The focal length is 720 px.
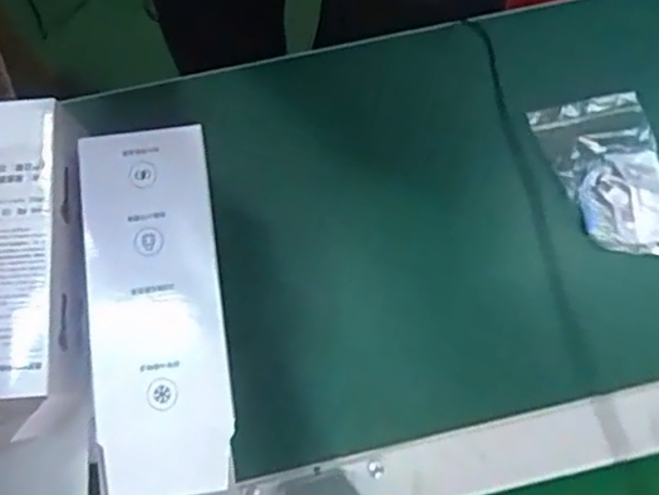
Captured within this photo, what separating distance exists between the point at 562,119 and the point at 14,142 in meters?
0.40

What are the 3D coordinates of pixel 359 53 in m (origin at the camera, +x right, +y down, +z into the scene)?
(0.025, -0.161, 0.585)

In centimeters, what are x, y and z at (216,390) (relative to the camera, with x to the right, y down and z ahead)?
(-5.8, 7.1, 37.6)

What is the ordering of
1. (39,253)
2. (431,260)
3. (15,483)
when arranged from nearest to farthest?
(39,253) < (15,483) < (431,260)

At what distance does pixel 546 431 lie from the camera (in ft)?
1.73

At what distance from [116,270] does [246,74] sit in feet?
0.77

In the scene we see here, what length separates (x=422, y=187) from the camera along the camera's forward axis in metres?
0.59

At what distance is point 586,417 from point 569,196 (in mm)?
155

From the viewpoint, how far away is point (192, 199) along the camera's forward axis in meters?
0.39

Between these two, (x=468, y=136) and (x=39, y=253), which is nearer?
(x=39, y=253)

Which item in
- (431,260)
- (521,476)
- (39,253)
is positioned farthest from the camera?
(431,260)

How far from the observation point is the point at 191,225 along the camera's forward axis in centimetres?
39.2

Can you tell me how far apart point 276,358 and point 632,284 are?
0.861 feet

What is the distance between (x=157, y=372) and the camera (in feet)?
1.24

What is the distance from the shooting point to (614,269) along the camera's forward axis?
554mm

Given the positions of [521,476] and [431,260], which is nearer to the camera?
[521,476]

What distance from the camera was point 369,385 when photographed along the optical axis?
54.4 cm

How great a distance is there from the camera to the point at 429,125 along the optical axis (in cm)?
58.7

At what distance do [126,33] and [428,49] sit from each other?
1.618 feet

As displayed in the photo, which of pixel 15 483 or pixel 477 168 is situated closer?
pixel 15 483

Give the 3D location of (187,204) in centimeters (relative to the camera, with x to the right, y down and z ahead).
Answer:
(-7.9, -2.4, 39.4)

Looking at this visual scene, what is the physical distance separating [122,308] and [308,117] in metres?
0.26

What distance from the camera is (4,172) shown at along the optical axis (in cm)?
38.3
